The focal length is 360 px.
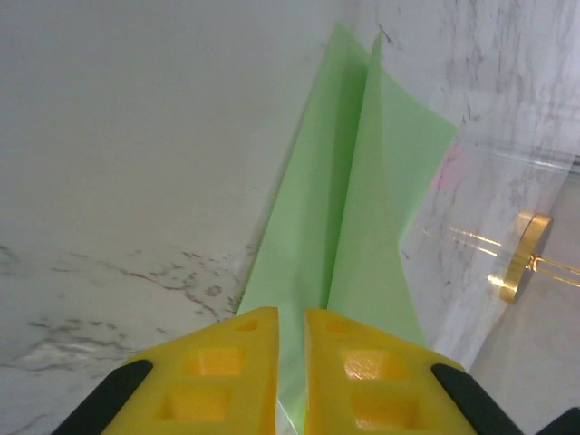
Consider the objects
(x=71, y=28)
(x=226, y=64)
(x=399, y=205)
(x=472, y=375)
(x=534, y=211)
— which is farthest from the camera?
(x=472, y=375)

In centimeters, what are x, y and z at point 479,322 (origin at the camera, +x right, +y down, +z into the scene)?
(27.9, 15.5, 51.3)

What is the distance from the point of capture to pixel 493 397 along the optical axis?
24.35 inches

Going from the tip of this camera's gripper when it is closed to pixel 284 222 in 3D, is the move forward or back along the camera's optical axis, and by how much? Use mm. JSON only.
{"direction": "forward", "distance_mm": 27}

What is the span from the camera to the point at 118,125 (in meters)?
0.074

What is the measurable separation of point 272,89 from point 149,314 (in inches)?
2.78

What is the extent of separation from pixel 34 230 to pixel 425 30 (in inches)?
6.01

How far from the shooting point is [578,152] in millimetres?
669

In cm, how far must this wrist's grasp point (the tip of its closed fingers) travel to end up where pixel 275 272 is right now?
3.5

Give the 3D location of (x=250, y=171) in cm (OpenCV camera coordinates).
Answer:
(-1.1, -1.3, 10.4)

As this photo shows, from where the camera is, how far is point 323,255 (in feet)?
0.486

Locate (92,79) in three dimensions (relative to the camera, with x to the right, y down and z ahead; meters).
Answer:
(-0.038, -0.026, 0.067)

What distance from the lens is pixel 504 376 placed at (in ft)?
2.042

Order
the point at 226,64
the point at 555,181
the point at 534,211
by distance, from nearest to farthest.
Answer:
the point at 226,64
the point at 534,211
the point at 555,181

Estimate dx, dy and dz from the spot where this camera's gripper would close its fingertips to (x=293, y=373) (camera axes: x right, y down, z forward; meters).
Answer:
(0.001, 0.043, 0.067)

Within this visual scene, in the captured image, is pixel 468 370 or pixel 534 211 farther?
pixel 468 370

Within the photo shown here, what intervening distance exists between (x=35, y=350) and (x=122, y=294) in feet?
0.067

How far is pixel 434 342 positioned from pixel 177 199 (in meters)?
0.336

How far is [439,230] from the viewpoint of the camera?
24.4 centimetres

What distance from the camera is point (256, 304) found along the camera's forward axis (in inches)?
4.97

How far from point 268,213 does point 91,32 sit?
0.221 ft

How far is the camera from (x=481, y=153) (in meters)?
0.252

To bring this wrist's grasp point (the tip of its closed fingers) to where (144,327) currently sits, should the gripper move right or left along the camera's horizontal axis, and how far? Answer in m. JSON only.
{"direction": "left", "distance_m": 0.040}

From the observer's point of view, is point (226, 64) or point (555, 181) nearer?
point (226, 64)

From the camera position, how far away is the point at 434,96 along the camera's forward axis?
170mm

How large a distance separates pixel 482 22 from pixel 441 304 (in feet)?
0.755

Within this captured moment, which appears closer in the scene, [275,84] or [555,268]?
[275,84]
